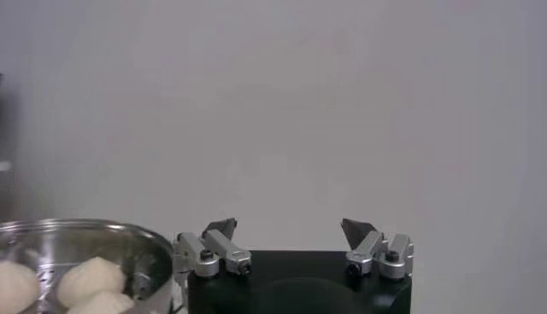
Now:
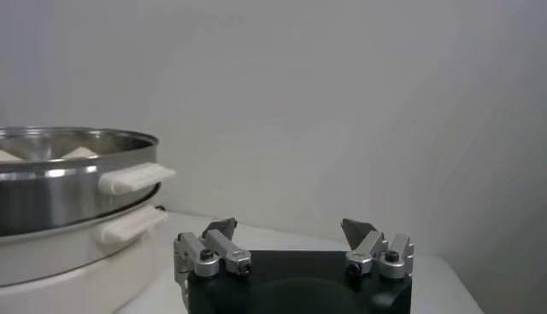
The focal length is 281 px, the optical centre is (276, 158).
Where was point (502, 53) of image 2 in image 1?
out of view
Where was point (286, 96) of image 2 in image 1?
[360, 207]
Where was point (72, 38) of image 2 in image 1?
[146, 108]
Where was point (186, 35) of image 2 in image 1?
[251, 118]
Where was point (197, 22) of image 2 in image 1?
[265, 106]
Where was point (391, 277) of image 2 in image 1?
on the gripper
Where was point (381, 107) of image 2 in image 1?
[503, 251]
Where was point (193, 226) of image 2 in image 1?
out of view
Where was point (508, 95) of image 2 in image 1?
out of view
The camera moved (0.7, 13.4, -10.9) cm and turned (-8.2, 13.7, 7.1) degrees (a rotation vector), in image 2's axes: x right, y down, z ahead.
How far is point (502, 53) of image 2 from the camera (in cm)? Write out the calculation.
In image 1: out of view, so can't triangulate
Estimated depth ~ 49.6 cm
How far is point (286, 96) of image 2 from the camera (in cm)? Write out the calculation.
In image 1: (360, 207)
Lens distortion: small
Without the rotation = (360, 207) rotated by (8.2, -13.7, -7.1) degrees = (293, 159)
Shift in y = 159 - 96 = 63 px
Pixels from centre = 159 - 158 = 1 px
Depth = (focal length * move down - pixels from centre * move ahead) / shift = (281 * 13.4 - 1 * (-10.9)) / 63 = (3765.4 - (-10.9)) / 63 = 3776.3 / 63 = 59.9 cm
